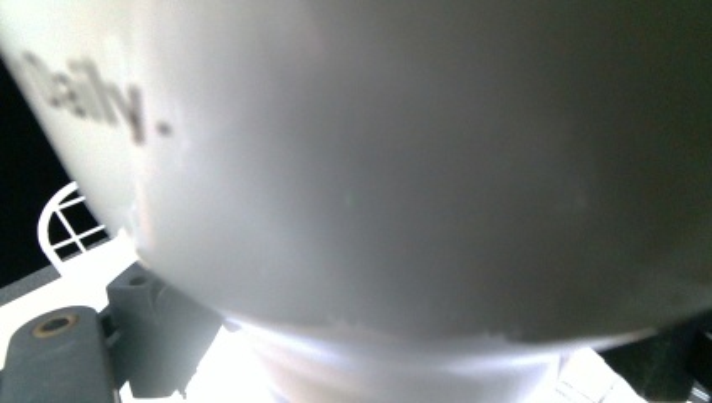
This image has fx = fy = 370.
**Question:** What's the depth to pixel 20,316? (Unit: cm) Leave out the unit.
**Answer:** 47.6

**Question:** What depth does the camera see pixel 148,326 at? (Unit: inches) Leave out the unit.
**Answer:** 2.7

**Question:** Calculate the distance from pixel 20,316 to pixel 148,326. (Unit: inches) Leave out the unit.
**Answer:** 22.9

